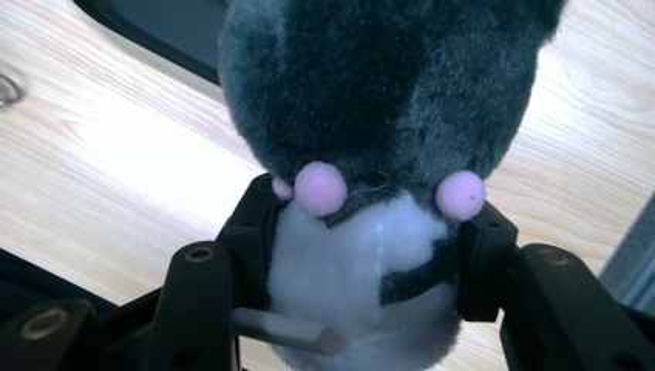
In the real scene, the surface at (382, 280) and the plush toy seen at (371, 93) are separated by 4 cm, point to point.
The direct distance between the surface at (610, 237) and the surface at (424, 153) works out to 30 cm.
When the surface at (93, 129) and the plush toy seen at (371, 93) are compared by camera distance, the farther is the surface at (93, 129).
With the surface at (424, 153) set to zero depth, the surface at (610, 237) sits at 21 cm.
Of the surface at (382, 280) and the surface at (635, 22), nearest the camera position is the surface at (382, 280).
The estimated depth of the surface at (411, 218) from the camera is 8 cm.
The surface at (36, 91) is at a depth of 29 cm.
